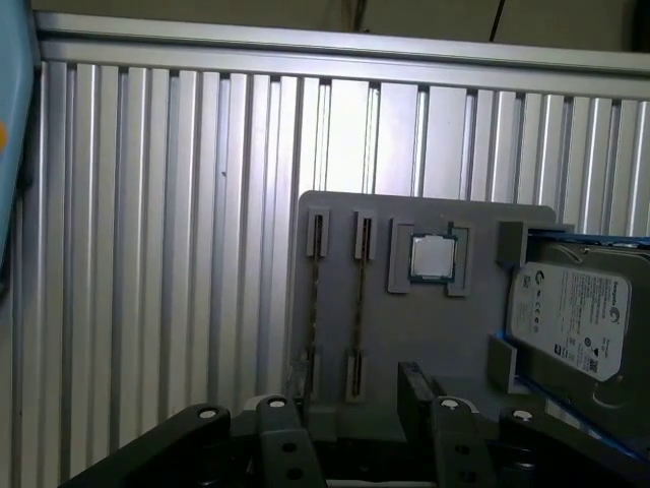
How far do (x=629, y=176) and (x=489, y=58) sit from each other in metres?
0.15

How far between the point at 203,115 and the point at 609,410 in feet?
1.08

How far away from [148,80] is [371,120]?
0.584 ft

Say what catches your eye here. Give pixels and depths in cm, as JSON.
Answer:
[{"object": "square processor", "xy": [434, 257], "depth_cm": 30.7}, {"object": "ram", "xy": [358, 306], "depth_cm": 31.7}, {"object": "hard drive", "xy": [569, 316], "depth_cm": 24.4}]

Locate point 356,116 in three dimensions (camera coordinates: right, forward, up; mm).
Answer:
(25, 318, 105)

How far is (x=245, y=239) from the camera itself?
322 mm

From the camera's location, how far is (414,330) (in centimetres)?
32.1

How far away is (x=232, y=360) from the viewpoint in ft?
1.08

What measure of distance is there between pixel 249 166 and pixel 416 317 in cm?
18.0

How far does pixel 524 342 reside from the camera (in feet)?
0.95

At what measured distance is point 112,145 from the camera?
0.32 m

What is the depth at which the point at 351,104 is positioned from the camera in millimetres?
317

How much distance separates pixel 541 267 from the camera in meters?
0.27

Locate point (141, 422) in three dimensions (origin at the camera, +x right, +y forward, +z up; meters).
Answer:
(-0.152, 0.329, -0.144)

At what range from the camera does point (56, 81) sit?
31.1 centimetres
